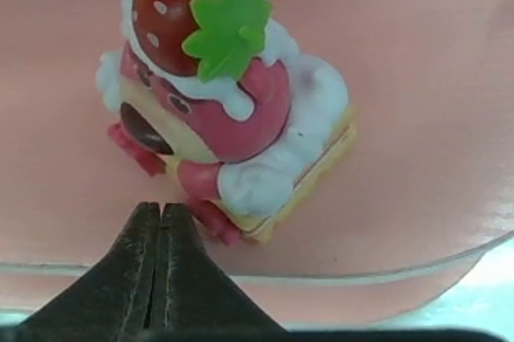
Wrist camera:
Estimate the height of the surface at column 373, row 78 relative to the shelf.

0 inches

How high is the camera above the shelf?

6 inches

